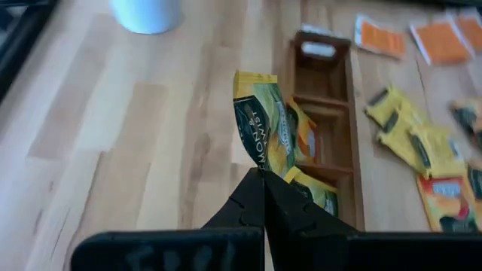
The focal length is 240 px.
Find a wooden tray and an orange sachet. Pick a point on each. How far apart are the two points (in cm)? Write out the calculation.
Wooden tray: at (332, 89), depth ≈ 33.8 cm
Orange sachet: at (384, 41), depth ≈ 38.7 cm
Difference in the image plane ≈ 13.4 cm
Depth difference = 38.7 − 33.8 = 4.9 cm
Distance = √(difference in the image plane² + depth difference²) = √(13.4² + 4.9²) = 14.3 cm
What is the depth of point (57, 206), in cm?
24.6
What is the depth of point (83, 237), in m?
0.236
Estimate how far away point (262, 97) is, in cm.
12.3
